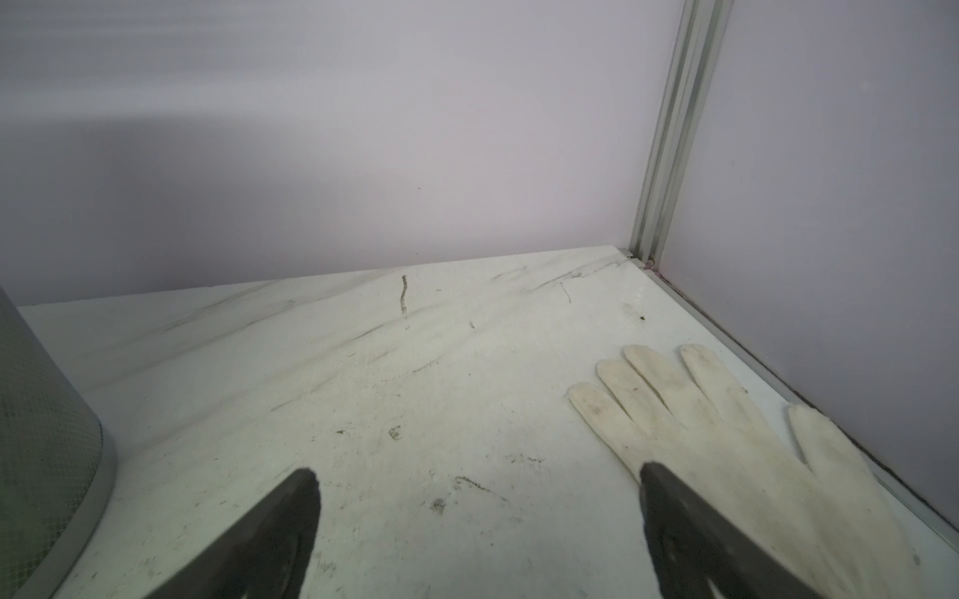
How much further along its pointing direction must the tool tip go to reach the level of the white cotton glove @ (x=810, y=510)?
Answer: About 4.8 centimeters along the axis.
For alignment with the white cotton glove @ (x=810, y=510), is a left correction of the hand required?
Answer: no
